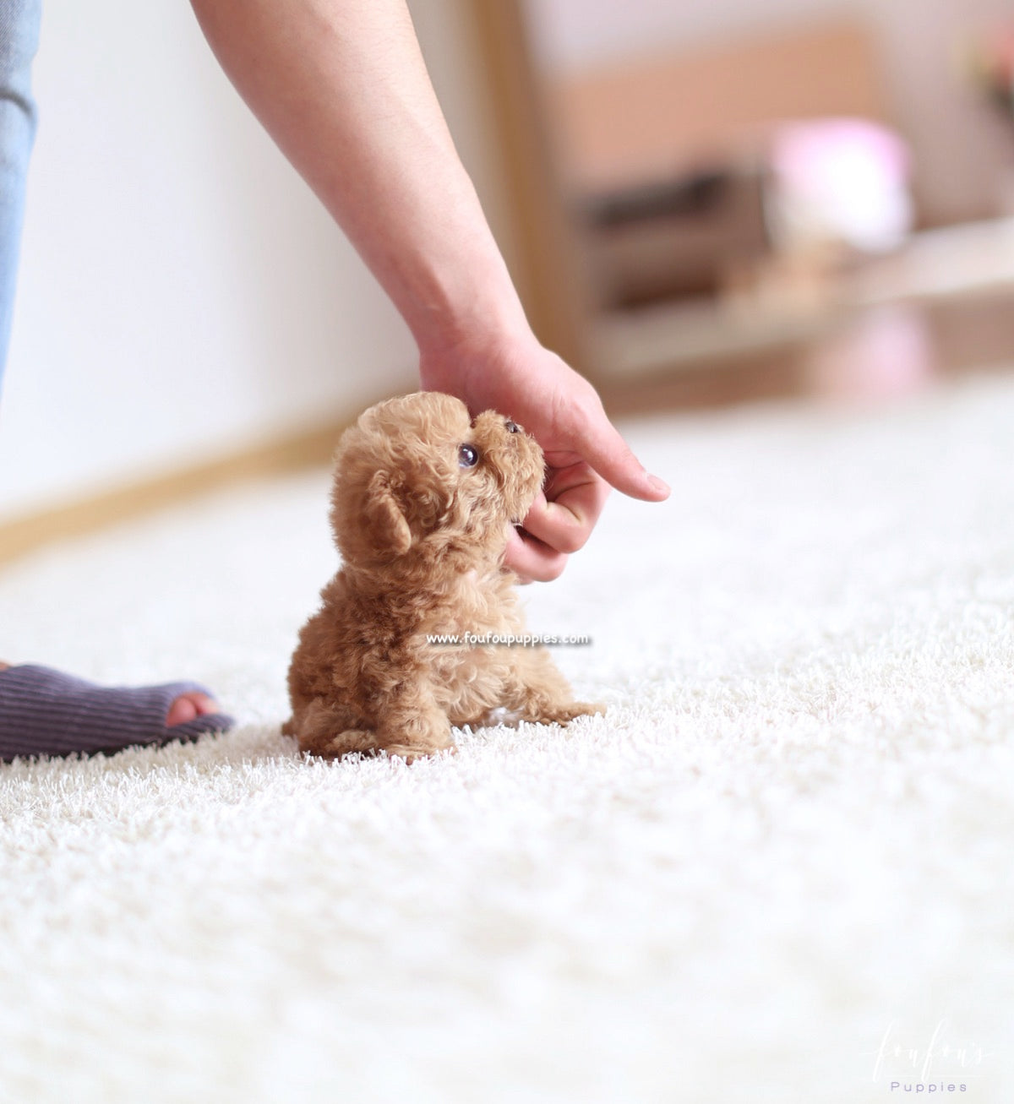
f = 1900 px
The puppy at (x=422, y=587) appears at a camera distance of 34.8 in.
